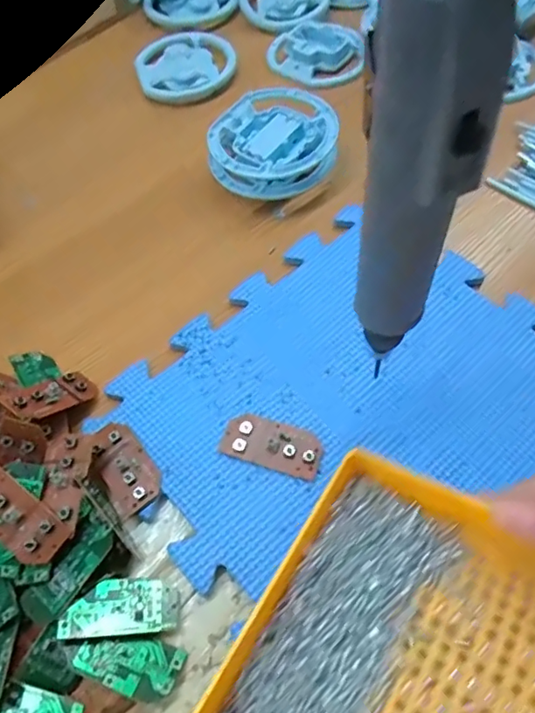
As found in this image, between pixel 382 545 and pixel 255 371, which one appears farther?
pixel 255 371

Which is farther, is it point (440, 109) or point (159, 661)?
point (159, 661)

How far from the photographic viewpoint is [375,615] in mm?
228

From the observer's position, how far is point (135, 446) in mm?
332

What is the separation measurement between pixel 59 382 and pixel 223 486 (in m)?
0.133

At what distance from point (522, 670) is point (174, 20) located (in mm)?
652

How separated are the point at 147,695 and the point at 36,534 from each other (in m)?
0.101

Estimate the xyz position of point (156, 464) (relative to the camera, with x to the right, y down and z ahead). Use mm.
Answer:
(-68, 66, 326)

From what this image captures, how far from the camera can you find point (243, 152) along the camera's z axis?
43.8 centimetres

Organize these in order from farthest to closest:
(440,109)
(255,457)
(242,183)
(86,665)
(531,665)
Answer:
1. (242,183)
2. (255,457)
3. (86,665)
4. (531,665)
5. (440,109)

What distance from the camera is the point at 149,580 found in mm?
298

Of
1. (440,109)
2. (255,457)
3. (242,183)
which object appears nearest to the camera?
(440,109)

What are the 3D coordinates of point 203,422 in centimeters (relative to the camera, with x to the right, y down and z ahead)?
(-4.1, 4.2, 34.0)

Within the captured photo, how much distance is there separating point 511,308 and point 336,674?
264 millimetres

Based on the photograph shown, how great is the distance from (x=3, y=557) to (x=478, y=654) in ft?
0.800

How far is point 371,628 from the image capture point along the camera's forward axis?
0.741 ft

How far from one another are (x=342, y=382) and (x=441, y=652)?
167 millimetres

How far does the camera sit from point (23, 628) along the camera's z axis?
29.0 centimetres

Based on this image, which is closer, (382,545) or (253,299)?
(382,545)

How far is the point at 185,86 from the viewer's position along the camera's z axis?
1.740 feet

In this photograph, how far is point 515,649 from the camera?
0.216 meters

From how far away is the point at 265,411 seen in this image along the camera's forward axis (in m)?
0.340

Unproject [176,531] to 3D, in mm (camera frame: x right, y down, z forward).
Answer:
(-54, 104, 315)
